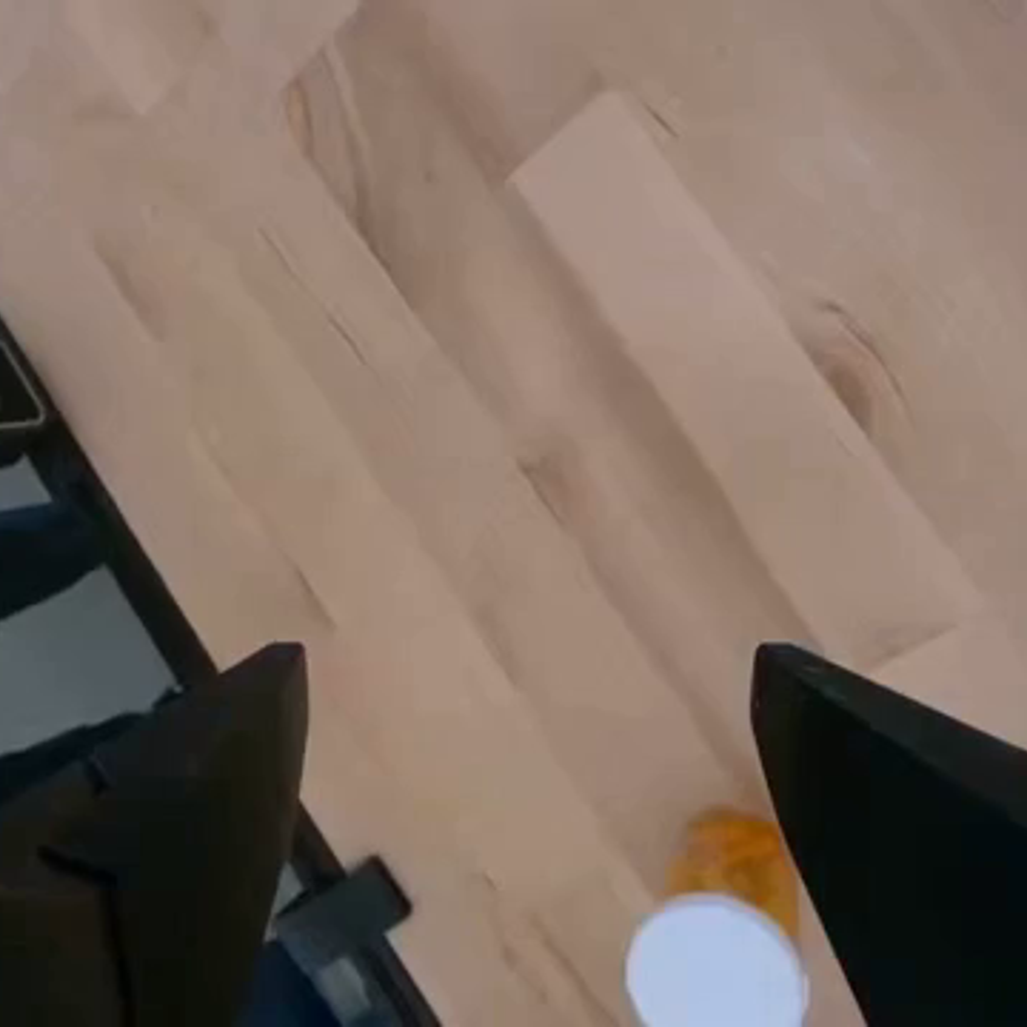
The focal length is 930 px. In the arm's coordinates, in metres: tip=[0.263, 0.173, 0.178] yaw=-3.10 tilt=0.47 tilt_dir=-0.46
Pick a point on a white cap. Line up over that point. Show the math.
White cap: pixel (717, 974)
Where the gripper would land: (743, 499)
Error right in the image ~ 0.006 m (measured in the arm's xy plane; from this camera angle, the point appears left of the landing spot)
Error up in the image ~ -0.115 m
Image right, in the arm's axes = (cos(yaw), sin(yaw)) = (cos(-3.10), sin(-3.10)) = (-0.999, -0.042)
Image up, in the arm's axes = (-sin(yaw), cos(yaw)) = (0.042, -0.999)
Move = error right * image right + error up * image up = 0.006 * (-0.999, -0.042) + (-0.115) * (0.042, -0.999) = (-0.011, 0.115) m
New position = tip + move = (0.263, 0.173) + (-0.011, 0.115) = (0.252, 0.288) m
Distance to move = sqrt((-0.011)**2 + 0.115**2) = 0.116 m
Lined up before the move (within 0.02 m)? 0.116 >= 0.02, so no
